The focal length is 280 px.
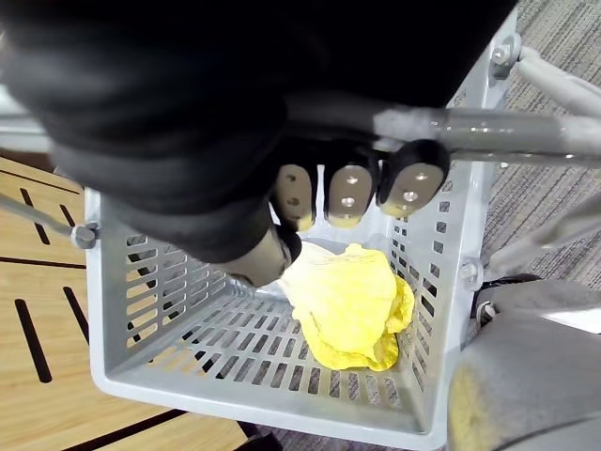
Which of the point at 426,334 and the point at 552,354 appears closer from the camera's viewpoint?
the point at 552,354

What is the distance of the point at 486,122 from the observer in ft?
0.231

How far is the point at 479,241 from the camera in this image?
0.176 m

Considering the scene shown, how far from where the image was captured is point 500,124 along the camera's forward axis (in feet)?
0.231

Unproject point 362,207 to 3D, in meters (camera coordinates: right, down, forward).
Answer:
(0.022, -0.009, 0.091)

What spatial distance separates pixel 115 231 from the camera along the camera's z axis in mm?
232

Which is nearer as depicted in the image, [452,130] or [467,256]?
[452,130]

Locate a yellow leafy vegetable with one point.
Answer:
[348, 300]

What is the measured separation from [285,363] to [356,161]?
0.245 meters

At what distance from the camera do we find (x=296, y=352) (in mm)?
292

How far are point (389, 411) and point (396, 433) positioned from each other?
0.019 m

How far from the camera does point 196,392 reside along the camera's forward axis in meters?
0.237

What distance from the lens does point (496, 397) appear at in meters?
0.131

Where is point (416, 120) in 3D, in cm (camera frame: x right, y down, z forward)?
(3.1, -2.9, 7.0)

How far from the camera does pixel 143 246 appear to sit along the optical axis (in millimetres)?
261

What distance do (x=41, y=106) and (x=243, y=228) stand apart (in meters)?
0.042

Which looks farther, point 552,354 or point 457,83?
point 552,354

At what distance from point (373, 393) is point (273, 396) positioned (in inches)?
3.42
